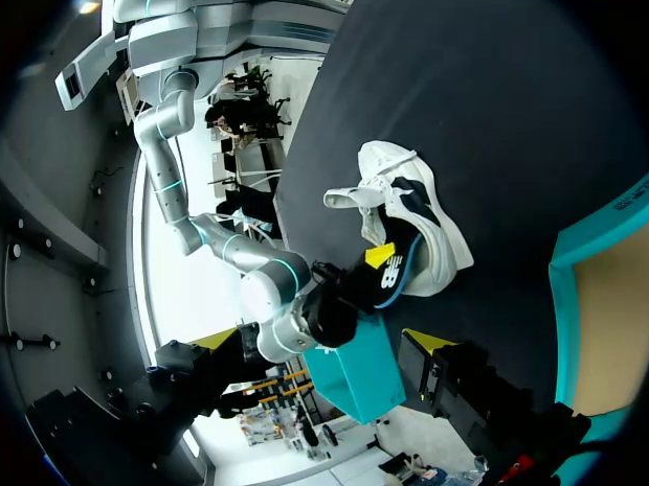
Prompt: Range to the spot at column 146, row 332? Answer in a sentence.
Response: The estimated depth of the spot at column 146, row 332 from the camera is 202.3 centimetres.

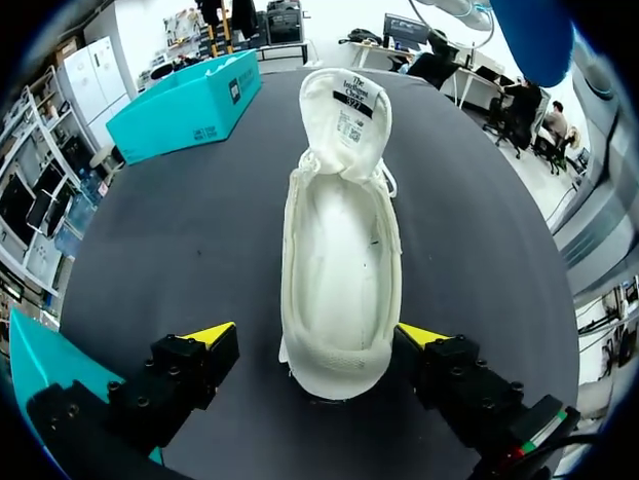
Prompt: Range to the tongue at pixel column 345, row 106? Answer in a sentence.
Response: The estimated depth of the tongue at pixel column 345, row 106 from the camera is 13.5 centimetres.

